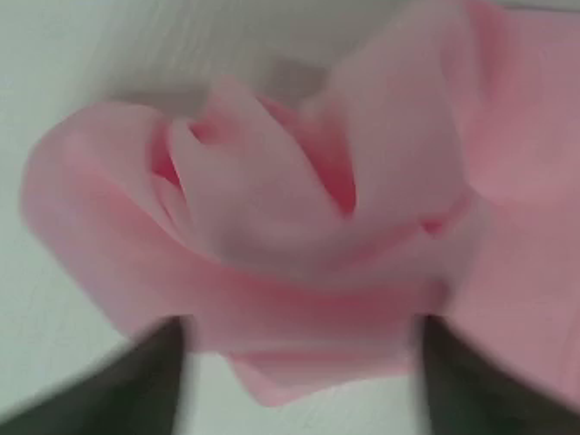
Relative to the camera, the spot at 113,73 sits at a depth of 335 mm.
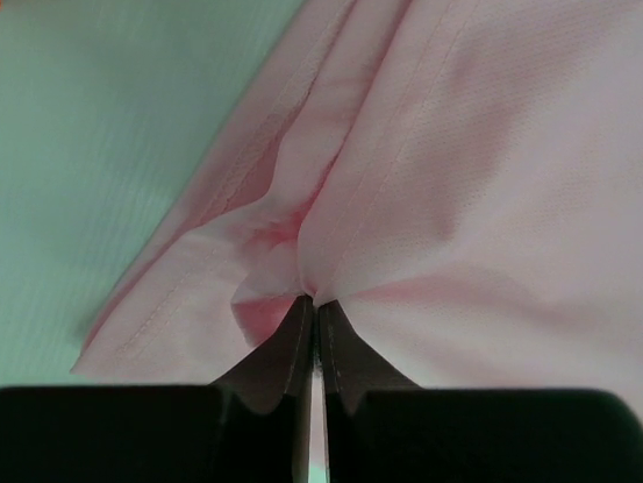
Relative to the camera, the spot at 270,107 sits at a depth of 147 mm.
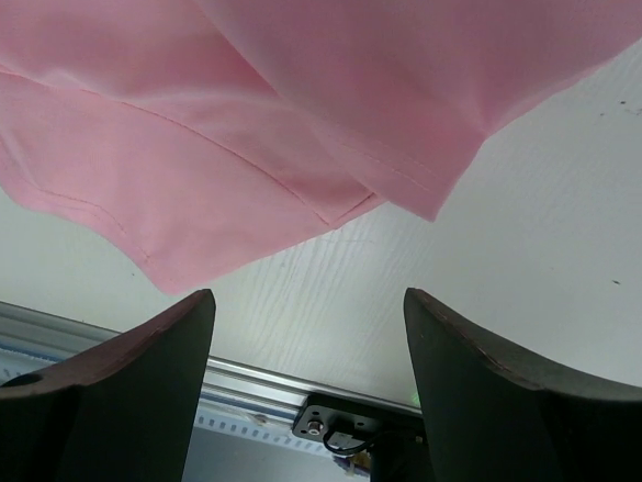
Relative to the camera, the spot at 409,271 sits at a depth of 251 mm.
